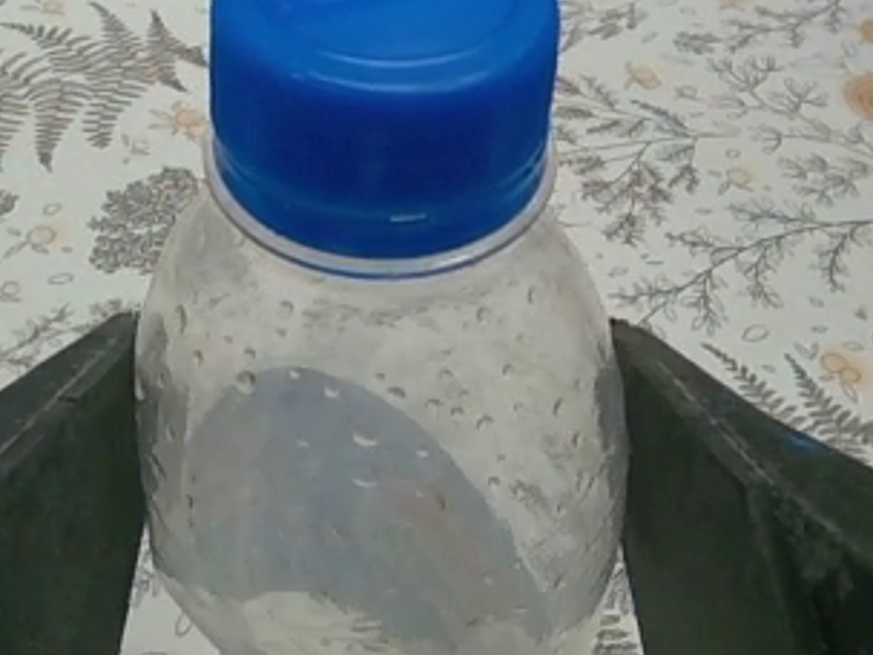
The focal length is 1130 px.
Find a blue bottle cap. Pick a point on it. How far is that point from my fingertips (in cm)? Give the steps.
Where the fingertips would meet: at (383, 348), depth ≈ 14.9 cm
Blue bottle cap: at (383, 79), depth ≈ 8.9 cm
Forward = object depth - fingertip depth = 8.9 - 14.9 = -6.0 cm
Right of the fingertips ≈ 0.1 cm
Down from the fingertips ≈ -2.8 cm
Total distance = sqrt(forward^2 + right^2 + down^2) = sqrt((-6.0)^2 + 0.1^2 + (-2.8)^2) = 6.6 cm
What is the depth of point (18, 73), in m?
0.457
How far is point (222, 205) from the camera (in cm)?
10.6
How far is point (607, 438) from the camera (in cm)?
12.3
